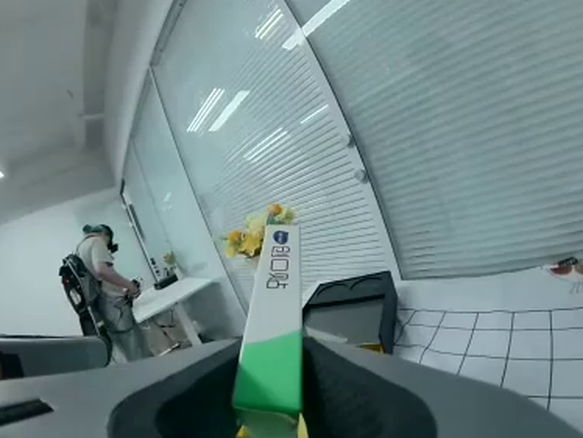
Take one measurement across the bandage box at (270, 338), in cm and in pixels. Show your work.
Real size ≈ 2.5 cm
Endpoints: (241, 338), (301, 340)
Size in the image = √((301 - 241)² + (340 - 338)²) = 60 px
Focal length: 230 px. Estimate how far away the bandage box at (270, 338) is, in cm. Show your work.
Depth = focal length · real size / size in the image = 230 · 2.5 / 60 = 9.6 cm
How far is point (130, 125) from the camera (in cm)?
195.5
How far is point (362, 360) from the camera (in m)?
0.077
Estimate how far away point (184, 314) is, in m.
1.655
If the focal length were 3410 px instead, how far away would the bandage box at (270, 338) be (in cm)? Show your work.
Depth = focal length · real size / size in the image = 3410 · 2.5 / 60 = 142.1 cm
